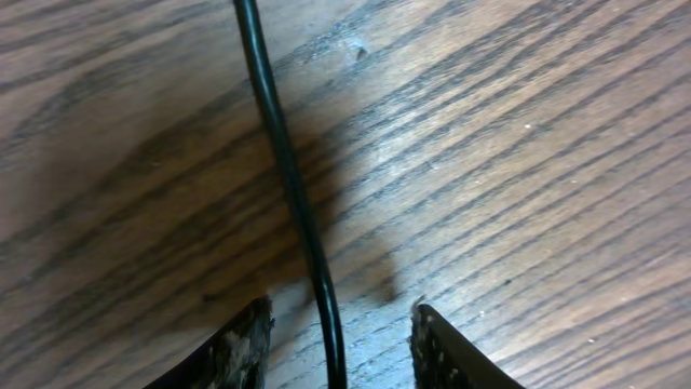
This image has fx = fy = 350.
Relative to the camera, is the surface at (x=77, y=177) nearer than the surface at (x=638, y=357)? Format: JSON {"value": true}
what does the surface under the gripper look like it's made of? Wood, or a wood-grain finish
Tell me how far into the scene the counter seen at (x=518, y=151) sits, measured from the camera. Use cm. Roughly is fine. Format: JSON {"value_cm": 10}
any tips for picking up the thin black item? Close the fingers gently across its narrow width and avoid kinking it.
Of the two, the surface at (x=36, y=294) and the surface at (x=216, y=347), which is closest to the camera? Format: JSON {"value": "surface at (x=216, y=347)"}
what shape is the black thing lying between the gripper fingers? It's long, thin and slightly curved, like a cord.
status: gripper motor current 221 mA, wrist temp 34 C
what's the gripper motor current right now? The gripper motor current is 221 mA.
